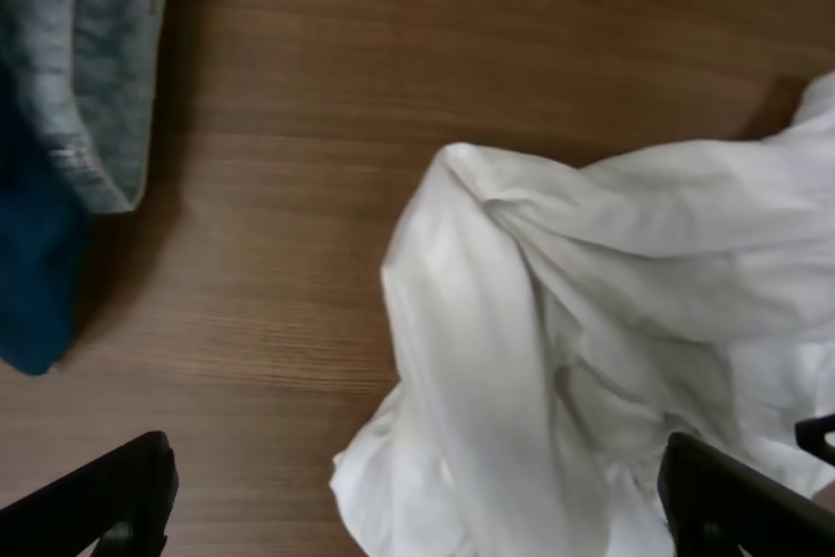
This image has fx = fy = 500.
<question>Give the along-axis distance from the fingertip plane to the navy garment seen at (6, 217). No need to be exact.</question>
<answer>about 12 cm</answer>
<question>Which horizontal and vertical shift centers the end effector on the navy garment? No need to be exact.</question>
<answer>left: 16 cm, up: 1 cm</answer>
